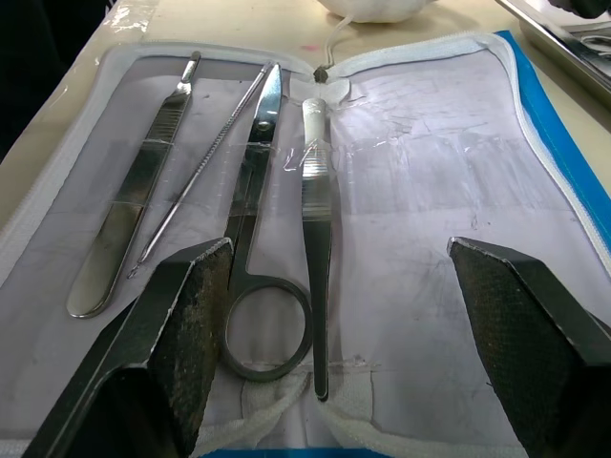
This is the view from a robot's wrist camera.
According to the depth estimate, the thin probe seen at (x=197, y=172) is 11.6 centimeters from the camera.
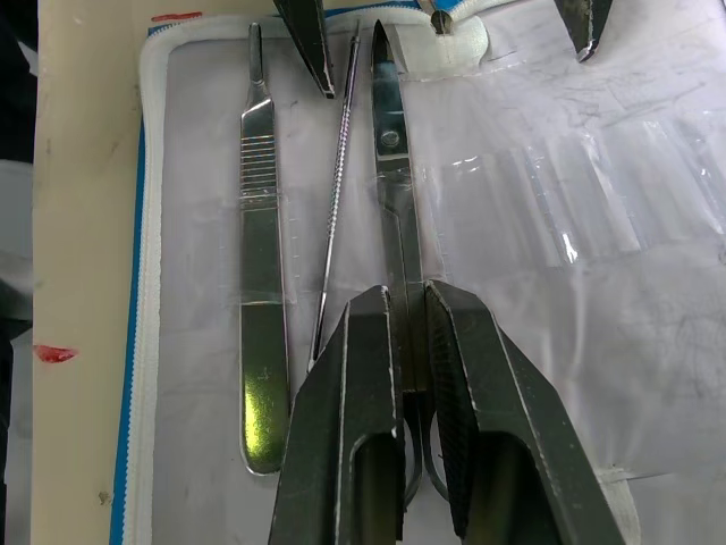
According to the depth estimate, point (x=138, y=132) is 11.9 centimeters from the camera.
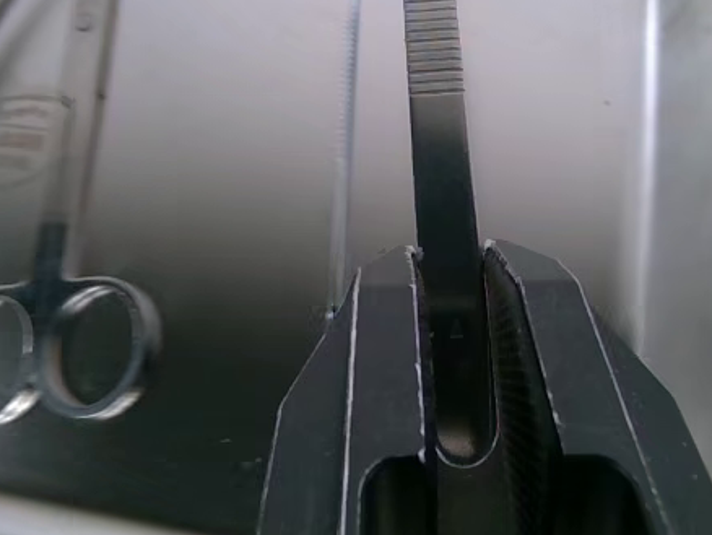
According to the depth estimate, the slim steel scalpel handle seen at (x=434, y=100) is 11.0 centimeters from the camera.
